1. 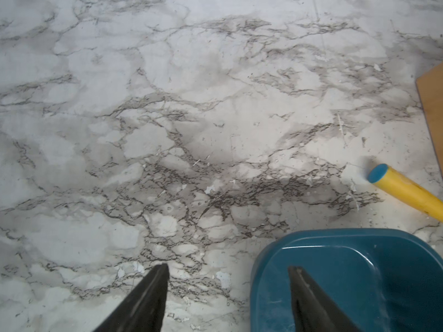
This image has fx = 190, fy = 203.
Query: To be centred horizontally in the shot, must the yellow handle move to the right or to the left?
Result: left
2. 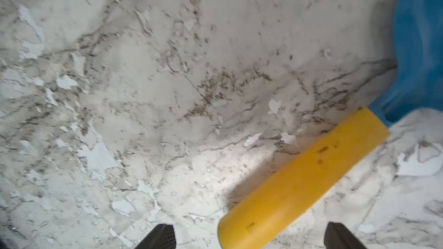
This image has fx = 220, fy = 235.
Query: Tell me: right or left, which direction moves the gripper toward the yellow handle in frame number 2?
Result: right
